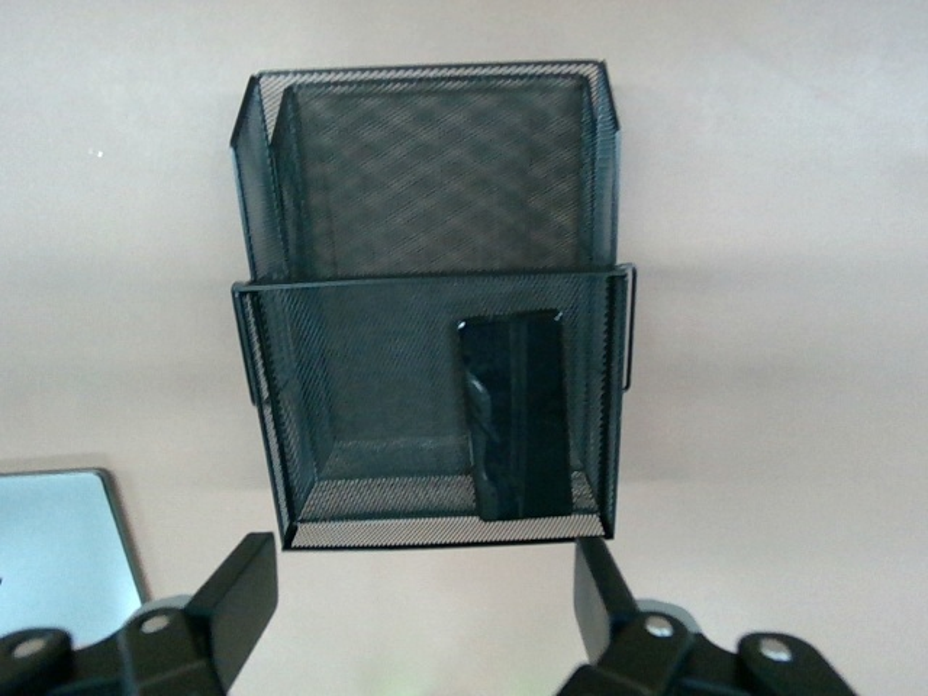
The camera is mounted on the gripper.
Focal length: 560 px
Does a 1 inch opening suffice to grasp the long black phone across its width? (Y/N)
N
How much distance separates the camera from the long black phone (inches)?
15.5
